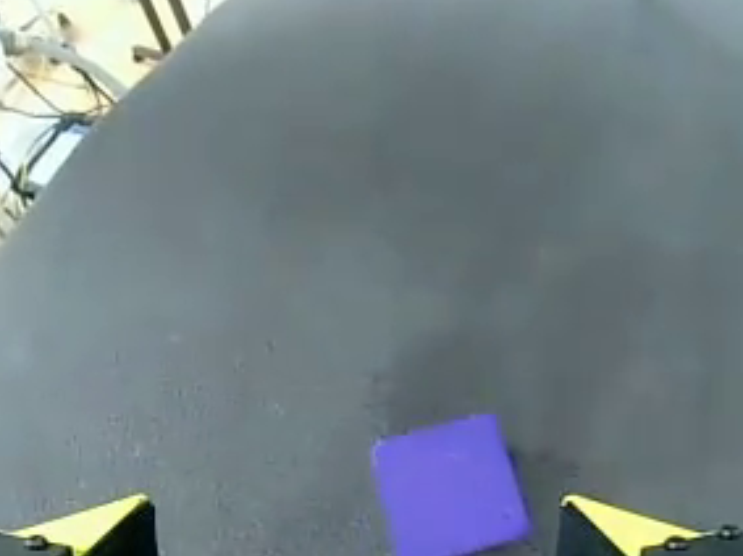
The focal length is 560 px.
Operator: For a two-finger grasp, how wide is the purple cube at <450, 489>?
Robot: Roughly 30 mm.
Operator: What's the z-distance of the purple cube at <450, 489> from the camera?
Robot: Roughly 118 mm.
